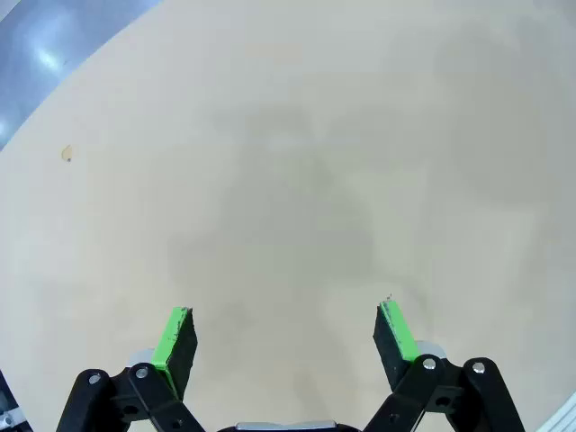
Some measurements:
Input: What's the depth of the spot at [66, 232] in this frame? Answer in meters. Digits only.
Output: 0.266
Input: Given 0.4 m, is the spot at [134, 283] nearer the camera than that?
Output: yes
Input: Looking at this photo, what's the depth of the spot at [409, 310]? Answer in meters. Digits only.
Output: 0.229
